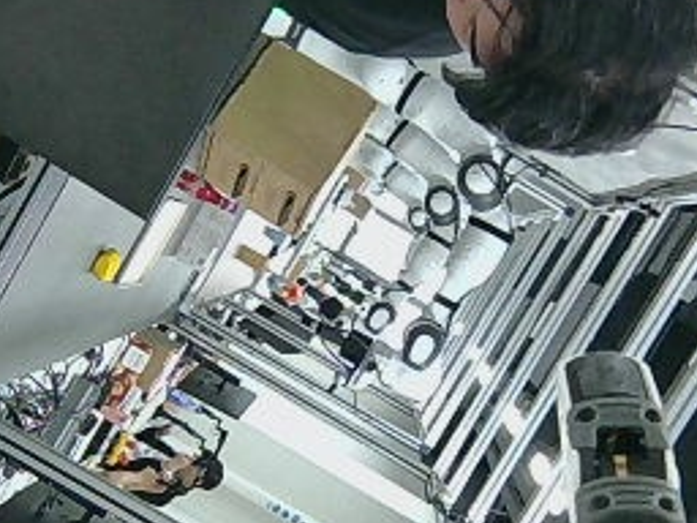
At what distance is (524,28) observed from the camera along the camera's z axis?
1.071 meters

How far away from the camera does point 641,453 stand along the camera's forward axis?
0.228 meters

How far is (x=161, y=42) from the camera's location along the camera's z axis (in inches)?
27.39

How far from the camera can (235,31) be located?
2.272 ft

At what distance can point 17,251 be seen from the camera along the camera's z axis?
218.0 cm
